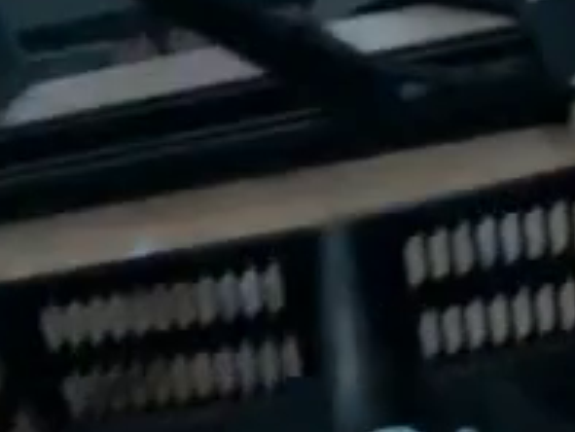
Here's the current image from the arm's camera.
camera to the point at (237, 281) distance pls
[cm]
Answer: The point at (237, 281) sits about 27.7 centimetres away.
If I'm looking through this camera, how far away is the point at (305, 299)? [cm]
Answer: I'd say 27.6 centimetres.
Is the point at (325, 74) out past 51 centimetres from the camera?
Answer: No
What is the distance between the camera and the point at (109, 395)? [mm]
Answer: I'd estimate 291 millimetres.
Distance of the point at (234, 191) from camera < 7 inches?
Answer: No
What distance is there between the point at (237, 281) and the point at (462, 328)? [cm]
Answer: They're about 6.7 centimetres apart.
